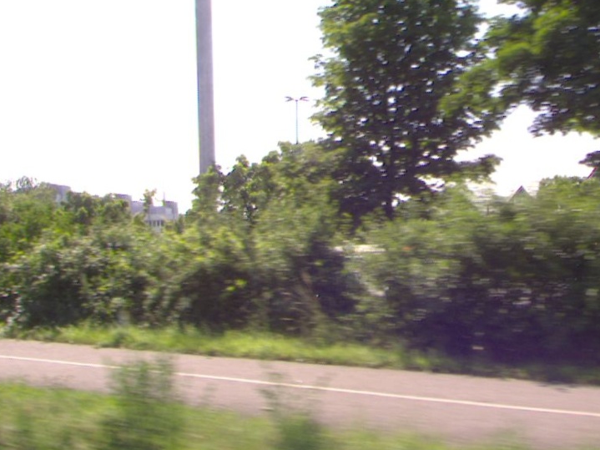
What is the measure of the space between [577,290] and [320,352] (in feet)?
12.5

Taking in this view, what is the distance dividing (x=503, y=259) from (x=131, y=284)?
8.31m

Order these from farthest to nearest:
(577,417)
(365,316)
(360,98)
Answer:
(360,98), (365,316), (577,417)

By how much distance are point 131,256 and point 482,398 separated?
1013 centimetres

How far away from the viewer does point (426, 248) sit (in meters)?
12.8

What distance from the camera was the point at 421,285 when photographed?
11.6 meters

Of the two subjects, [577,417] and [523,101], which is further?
[523,101]

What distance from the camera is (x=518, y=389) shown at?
9051 millimetres

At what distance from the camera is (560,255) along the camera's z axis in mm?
10604

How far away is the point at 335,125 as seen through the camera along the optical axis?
21.0 m

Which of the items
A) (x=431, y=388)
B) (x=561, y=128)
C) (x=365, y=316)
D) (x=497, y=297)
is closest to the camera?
(x=431, y=388)

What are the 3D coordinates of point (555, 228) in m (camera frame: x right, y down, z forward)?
(3.40, 0.04, 10.62)

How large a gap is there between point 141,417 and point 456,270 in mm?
5722

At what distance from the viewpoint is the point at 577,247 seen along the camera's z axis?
10.7 metres

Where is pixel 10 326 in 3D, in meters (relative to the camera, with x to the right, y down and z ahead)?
(-5.80, 1.99, 17.13)

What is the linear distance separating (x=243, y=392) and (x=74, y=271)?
928cm

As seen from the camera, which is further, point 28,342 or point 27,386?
point 28,342

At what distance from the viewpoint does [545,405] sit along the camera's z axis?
8.09 meters

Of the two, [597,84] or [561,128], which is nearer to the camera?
[597,84]

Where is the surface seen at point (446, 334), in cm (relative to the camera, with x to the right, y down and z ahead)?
(214, 152, 1166)

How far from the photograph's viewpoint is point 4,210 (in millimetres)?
22942

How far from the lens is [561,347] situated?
10.2 m

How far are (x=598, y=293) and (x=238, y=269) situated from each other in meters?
7.10
